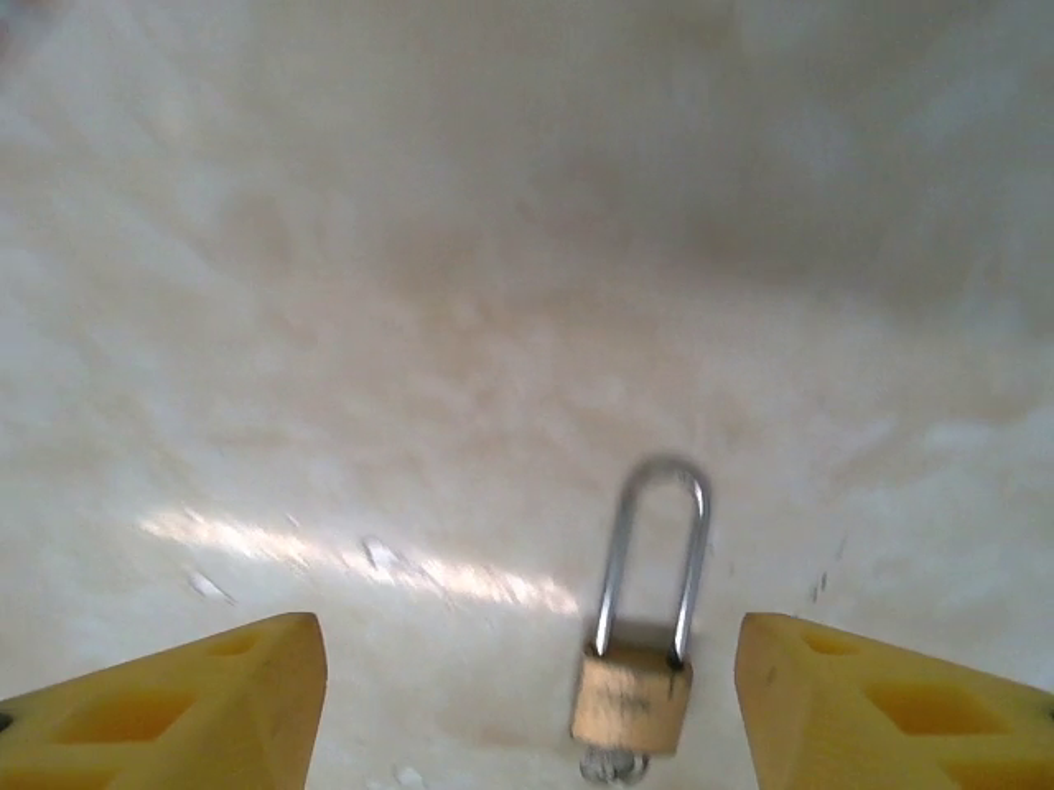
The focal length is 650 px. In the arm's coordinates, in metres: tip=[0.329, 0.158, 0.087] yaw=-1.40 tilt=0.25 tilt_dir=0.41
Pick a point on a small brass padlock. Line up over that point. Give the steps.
Small brass padlock: at (634, 687)
Where the gripper would land: (547, 475)
Offset right in the picture ≈ 0.024 m
Offset up in the picture ≈ -0.055 m
Picture right, in the arm's axes = (cos(yaw), sin(yaw)) = (cos(-1.40), sin(-1.40)) = (0.170, -0.985)
Picture up, in the arm's axes = (-sin(yaw), cos(yaw)) = (0.985, 0.170)
Move = offset right × picture right + offset up × picture up = 0.024 × (0.170, -0.985) + (-0.055) × (0.985, 0.170) = (-0.050, -0.033) m
Goal = tip + move = (0.329, 0.158) + (-0.050, -0.033) = (0.279, 0.125) m
Distance to move = √((-0.050)² + (-0.033)²) = 0.060 m
Already lined up (within 0.02 m)? 0.060 ≥ 0.02, so no
